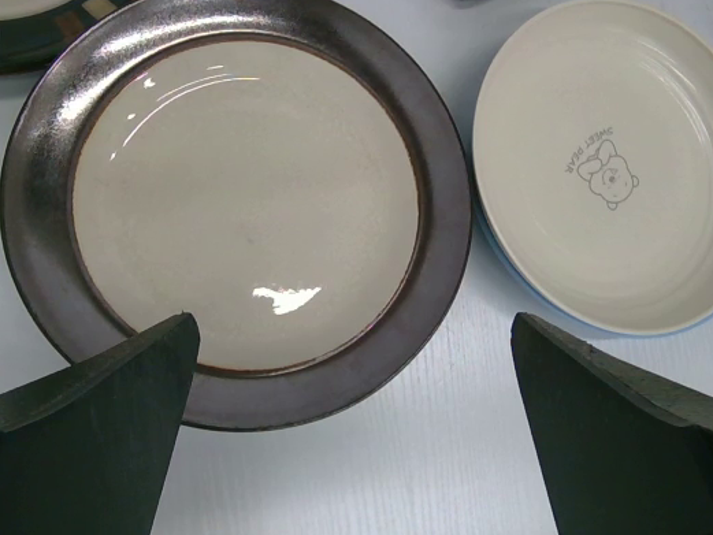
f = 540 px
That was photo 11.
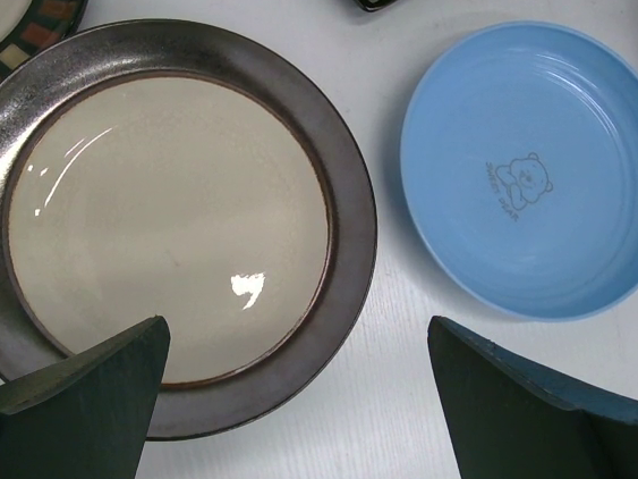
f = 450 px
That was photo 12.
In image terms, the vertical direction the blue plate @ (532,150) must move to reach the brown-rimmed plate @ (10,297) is down.
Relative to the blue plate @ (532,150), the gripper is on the left.
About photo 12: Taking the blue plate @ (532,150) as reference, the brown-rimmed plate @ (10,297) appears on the left side in the photo.
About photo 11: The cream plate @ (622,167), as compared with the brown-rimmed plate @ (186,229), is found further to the right in the image.
